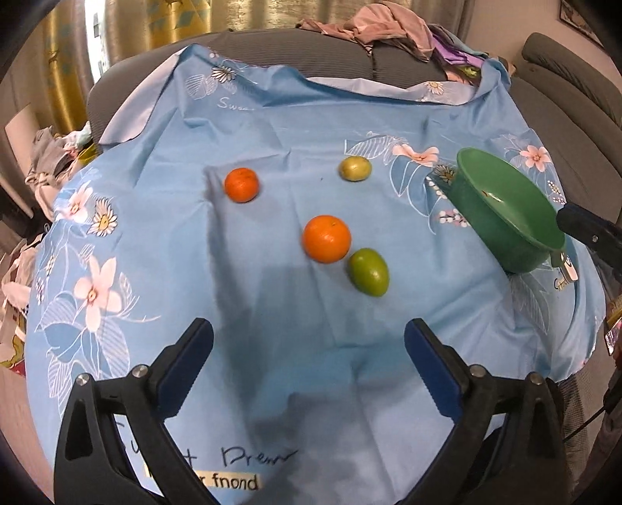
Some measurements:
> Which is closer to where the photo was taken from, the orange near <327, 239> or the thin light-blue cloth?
The thin light-blue cloth.
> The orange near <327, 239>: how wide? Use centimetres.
About 4.5 cm.
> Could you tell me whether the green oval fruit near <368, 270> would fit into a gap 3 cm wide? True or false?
False.
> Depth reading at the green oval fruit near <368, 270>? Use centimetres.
About 20.3 cm.
